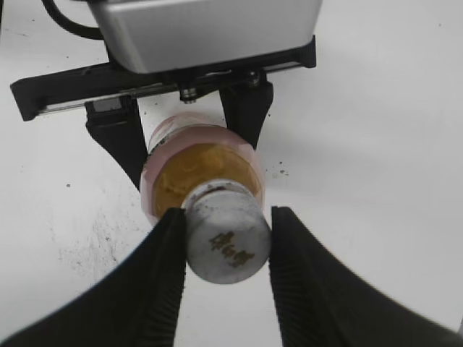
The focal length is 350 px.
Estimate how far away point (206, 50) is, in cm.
10.8
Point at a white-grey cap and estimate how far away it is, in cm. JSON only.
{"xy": [228, 234], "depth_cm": 10.4}
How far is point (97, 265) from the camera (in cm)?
33.8
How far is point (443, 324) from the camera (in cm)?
43.6
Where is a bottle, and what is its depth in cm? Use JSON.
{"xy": [201, 169], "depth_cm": 14.6}
